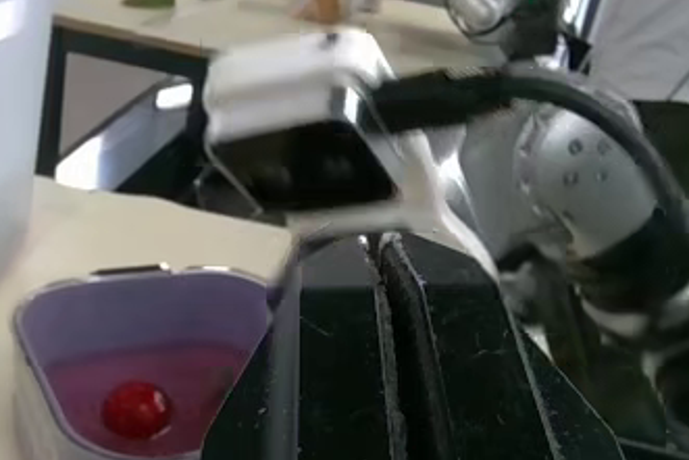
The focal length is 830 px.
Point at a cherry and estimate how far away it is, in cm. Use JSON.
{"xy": [136, 413], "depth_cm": 39.6}
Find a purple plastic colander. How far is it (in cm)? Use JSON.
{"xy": [182, 334], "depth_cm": 46.6}
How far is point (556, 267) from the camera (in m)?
0.329
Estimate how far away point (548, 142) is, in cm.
28.2
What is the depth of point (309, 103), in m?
0.204
